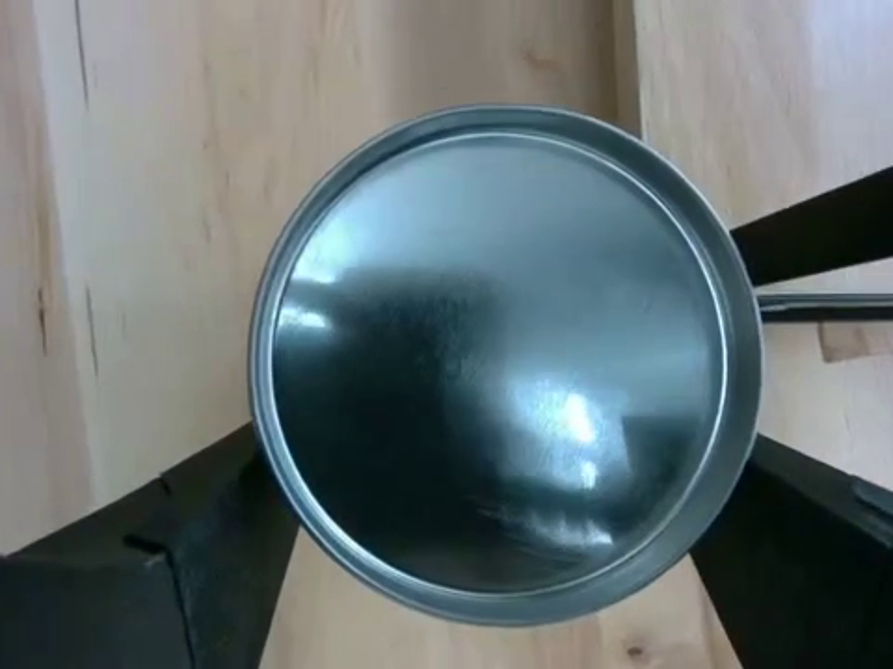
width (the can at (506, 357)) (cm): 6.9
